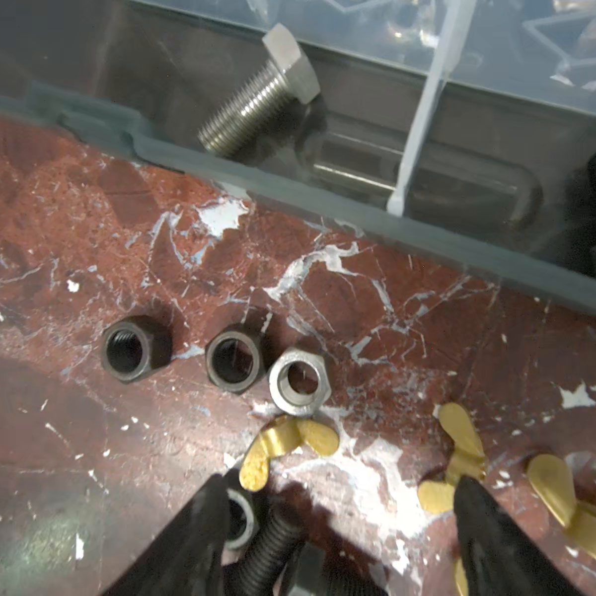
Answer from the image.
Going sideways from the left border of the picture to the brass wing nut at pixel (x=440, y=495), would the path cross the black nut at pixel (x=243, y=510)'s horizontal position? Yes
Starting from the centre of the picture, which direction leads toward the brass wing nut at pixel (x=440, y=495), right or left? Right
